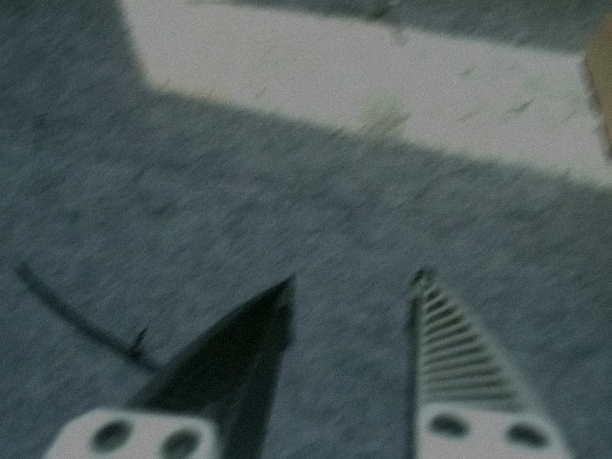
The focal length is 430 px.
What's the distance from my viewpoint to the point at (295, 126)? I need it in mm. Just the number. 224
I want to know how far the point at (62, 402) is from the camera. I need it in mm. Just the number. 189
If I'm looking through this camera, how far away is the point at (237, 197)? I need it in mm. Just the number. 214
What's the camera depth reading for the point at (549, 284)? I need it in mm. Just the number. 189
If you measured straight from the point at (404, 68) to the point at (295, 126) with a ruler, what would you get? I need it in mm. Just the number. 66
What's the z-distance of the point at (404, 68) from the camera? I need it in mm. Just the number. 230
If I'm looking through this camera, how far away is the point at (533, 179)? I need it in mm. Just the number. 205
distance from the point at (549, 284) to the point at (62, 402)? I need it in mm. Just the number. 219
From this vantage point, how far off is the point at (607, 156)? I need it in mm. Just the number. 206
